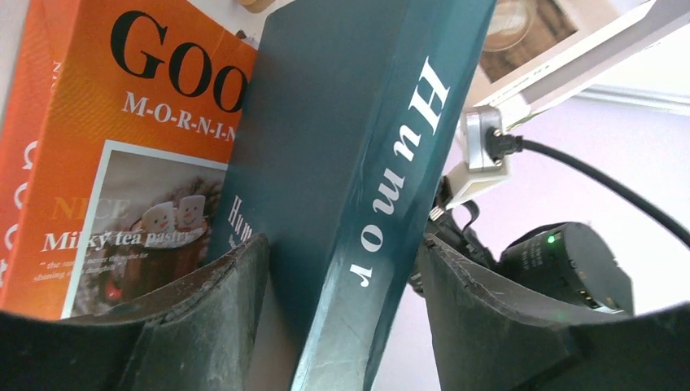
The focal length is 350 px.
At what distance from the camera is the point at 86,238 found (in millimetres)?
184

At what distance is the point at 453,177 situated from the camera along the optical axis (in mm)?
244

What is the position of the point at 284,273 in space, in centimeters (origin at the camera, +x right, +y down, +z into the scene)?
(-2.5, 3.0, 13.8)

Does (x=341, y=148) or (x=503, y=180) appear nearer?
(x=341, y=148)

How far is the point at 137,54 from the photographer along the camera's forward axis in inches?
7.02

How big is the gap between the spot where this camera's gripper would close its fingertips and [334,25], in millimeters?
95

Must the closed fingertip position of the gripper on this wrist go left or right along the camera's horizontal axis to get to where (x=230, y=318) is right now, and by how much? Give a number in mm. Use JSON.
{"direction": "left", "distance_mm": 31}

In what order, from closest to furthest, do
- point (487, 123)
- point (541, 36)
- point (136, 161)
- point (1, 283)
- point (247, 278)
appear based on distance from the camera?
1. point (247, 278)
2. point (1, 283)
3. point (136, 161)
4. point (487, 123)
5. point (541, 36)

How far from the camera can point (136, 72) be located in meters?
0.181

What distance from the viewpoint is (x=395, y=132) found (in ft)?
0.389

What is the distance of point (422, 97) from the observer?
121 mm

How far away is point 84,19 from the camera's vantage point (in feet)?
0.502

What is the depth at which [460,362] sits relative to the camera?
9.7 cm

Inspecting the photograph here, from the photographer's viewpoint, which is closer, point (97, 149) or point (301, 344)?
point (301, 344)

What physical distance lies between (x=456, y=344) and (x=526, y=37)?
0.380 metres

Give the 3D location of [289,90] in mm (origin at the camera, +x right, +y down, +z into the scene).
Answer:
(-30, -56, 184)

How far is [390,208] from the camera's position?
0.124 metres

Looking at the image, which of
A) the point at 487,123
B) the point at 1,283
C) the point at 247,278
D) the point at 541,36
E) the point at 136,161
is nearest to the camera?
the point at 247,278

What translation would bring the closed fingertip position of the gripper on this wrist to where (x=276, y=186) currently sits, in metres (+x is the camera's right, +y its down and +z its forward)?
(-0.033, -0.022, 0.020)

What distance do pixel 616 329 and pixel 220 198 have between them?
0.250 meters

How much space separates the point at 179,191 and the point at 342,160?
0.152m

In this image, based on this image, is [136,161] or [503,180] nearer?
[136,161]

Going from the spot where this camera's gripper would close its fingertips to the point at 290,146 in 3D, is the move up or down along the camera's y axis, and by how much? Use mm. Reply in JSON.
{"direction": "up", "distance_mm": 42}

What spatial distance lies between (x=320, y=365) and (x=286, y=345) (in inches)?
0.56

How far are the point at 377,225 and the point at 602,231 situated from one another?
85.2 centimetres

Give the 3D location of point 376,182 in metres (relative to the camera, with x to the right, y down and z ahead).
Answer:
(0.010, -0.005, 0.119)

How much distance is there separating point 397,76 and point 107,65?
0.144 meters
